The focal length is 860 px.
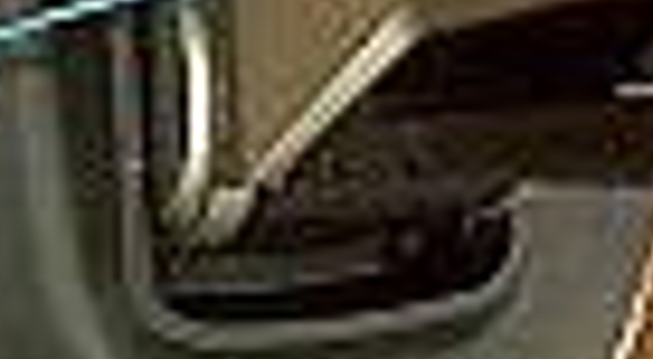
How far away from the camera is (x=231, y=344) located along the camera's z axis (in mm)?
380

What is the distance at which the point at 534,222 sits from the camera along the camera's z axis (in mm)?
488

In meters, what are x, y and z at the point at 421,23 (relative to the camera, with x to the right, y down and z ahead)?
(0.025, -0.042, 0.249)

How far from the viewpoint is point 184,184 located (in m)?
0.337

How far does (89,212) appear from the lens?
37.1 centimetres

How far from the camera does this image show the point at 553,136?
219 mm

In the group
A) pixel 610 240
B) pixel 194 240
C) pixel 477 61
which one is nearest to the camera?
pixel 477 61

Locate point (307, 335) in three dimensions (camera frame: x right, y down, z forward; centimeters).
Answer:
(-0.9, 7.3, 40.0)

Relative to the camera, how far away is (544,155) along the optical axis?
0.221 metres

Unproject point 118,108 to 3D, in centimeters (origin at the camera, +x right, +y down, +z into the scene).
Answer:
(-8.8, -3.0, 36.1)

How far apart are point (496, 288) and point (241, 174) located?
188mm

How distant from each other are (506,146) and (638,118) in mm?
39

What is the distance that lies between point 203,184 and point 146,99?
0.169 feet

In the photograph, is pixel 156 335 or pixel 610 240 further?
pixel 610 240

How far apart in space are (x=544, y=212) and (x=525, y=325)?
6.5 cm

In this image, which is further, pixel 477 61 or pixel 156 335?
pixel 156 335

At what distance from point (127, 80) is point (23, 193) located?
0.221 ft

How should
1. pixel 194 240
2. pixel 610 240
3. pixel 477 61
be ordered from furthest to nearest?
pixel 610 240 > pixel 194 240 > pixel 477 61

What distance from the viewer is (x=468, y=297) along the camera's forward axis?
0.448 metres

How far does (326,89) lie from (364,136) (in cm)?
2.0

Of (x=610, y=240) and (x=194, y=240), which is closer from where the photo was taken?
(x=194, y=240)

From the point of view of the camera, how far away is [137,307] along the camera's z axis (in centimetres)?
36.3

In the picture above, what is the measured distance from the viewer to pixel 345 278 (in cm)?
48.8
